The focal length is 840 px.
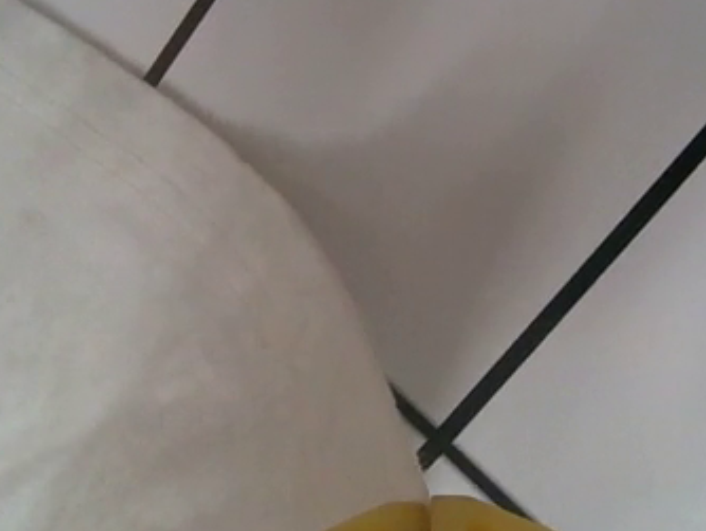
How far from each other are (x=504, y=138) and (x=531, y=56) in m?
0.016

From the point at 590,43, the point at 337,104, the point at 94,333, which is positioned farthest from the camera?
the point at 94,333

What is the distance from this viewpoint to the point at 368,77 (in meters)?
0.169

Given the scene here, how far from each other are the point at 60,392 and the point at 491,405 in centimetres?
10.2

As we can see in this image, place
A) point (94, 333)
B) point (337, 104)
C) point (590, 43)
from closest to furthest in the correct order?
point (590, 43), point (337, 104), point (94, 333)

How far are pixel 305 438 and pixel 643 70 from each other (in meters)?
0.099

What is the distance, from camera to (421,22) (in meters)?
0.164

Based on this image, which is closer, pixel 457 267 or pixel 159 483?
pixel 457 267

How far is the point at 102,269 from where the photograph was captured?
194mm

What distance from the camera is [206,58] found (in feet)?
0.601

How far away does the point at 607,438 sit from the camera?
15.6 cm

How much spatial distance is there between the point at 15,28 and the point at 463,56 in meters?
0.111

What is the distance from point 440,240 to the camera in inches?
6.53

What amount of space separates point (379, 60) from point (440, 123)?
0.019 metres

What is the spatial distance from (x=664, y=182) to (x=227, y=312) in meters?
0.094

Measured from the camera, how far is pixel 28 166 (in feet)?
0.660

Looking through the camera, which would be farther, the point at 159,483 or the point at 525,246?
the point at 159,483

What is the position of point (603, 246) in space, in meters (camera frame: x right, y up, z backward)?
(0.047, 0.004, -0.154)

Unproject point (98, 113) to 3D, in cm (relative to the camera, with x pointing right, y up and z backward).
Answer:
(-5.8, 3.5, -19.3)

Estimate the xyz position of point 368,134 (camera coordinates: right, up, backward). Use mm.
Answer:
(3, 27, -170)

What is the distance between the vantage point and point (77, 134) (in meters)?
0.195

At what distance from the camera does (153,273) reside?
189 millimetres
